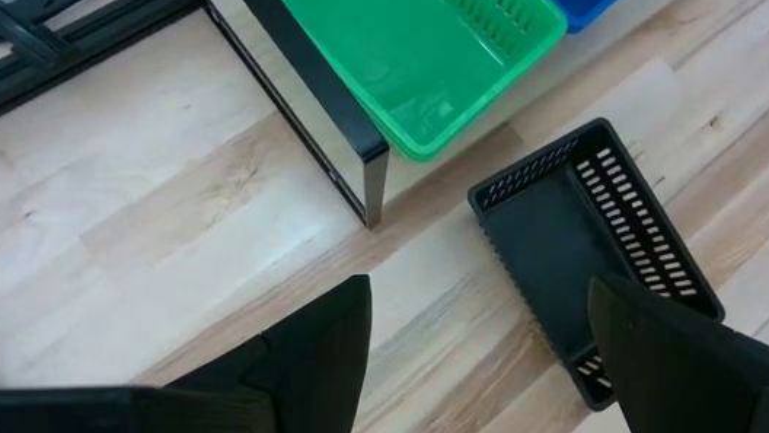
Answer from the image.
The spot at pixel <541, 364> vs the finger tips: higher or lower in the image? Lower
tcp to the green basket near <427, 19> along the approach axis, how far Approx. 22.9 centimetres
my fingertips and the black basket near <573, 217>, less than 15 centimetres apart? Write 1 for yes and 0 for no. 0
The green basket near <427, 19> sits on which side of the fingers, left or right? Left
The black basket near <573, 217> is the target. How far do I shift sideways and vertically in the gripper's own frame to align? Right 9.3 centimetres / down 7.1 centimetres
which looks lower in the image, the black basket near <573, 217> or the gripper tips The gripper tips
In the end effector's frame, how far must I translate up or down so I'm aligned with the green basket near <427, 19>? Up 6.9 centimetres
